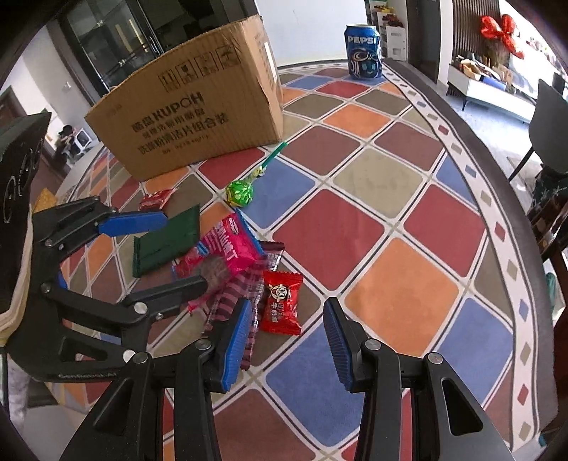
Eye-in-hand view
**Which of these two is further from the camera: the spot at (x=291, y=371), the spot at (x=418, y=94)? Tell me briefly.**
Probably the spot at (x=418, y=94).

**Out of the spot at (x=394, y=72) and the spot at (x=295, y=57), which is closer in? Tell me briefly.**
The spot at (x=394, y=72), by the look of it.

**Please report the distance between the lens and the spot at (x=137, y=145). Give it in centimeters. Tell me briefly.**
21.0 centimetres or so.

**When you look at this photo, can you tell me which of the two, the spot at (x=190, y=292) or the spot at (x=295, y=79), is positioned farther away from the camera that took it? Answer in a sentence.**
The spot at (x=295, y=79), it's more distant.

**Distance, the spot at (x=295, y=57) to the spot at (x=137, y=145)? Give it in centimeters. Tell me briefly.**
~51.3 centimetres

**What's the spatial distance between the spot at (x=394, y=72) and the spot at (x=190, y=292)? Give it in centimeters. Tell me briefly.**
Estimated: 50.3 centimetres.

